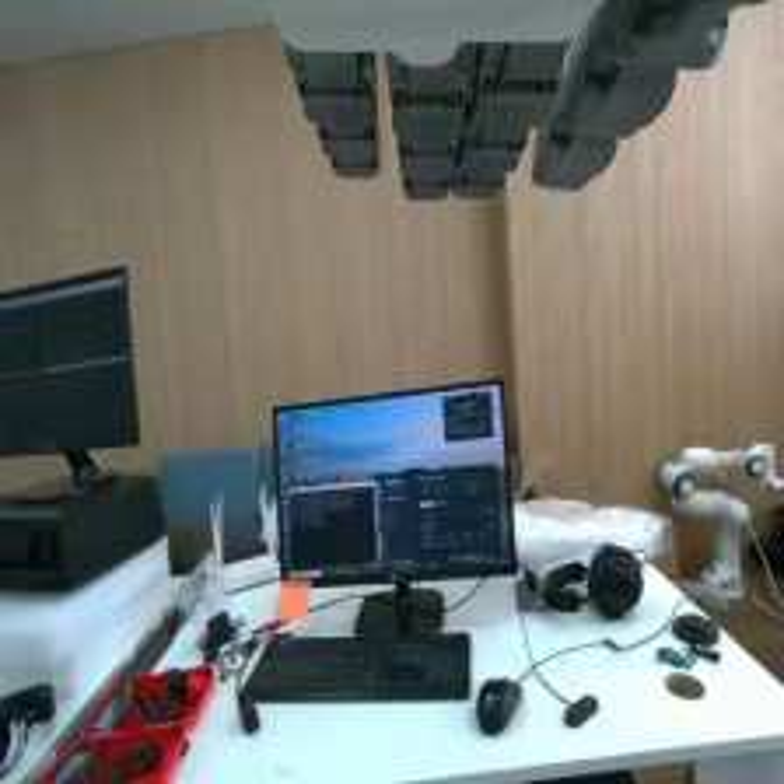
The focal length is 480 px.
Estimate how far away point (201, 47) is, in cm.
271.2
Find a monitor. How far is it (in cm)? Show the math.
Position in the image: (400, 488)
Edge pixels: (279, 495), (509, 477)
Apparent size = sqrt((509 - 279)**2 + (495 - 477)**2) = 231 px
Physical size ~ 52.2 cm
Depth = focal length * physical size / apparent size = 480 * 52.2 / 231 = 108.5 cm
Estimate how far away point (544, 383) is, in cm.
248.6
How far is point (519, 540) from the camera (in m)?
1.09
